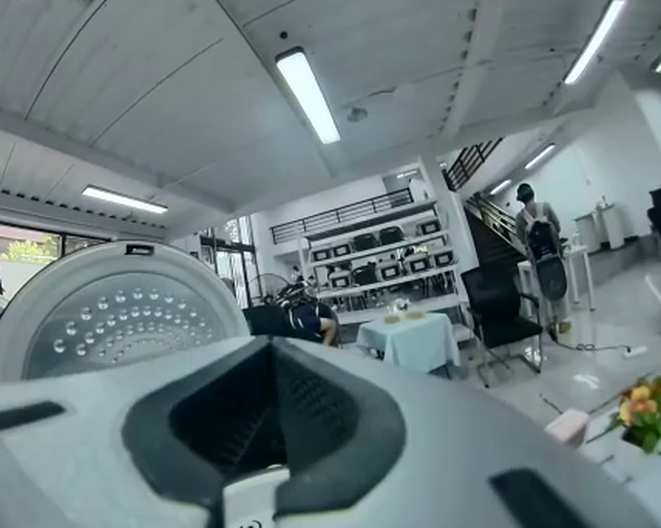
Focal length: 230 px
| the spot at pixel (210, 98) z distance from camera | 58.0 in |
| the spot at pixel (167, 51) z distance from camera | 36.0 in |
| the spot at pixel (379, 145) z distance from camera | 124.4 in |
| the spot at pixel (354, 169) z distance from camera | 137.0 in |
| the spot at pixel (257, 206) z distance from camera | 149.7 in |
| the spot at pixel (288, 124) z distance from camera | 84.8 in |
